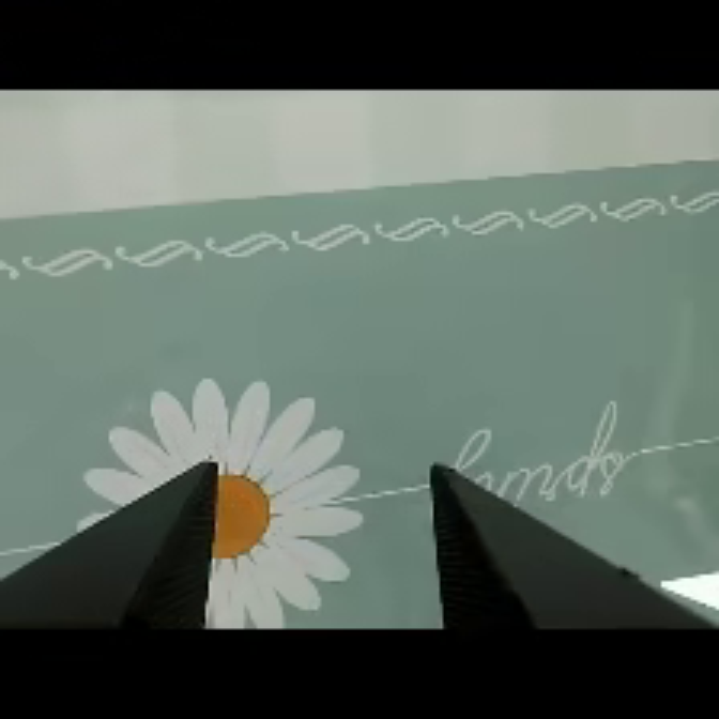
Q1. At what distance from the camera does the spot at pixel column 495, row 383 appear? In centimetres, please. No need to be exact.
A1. ~35 centimetres

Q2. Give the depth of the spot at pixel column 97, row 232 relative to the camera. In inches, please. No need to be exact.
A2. ~12 inches

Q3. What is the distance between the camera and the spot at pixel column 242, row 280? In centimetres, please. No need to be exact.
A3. ~31 centimetres

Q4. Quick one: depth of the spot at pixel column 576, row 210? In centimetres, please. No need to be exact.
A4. ~34 centimetres

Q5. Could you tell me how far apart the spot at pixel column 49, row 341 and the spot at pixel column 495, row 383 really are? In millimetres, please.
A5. ~190 millimetres

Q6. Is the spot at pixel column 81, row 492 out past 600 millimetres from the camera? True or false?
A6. false

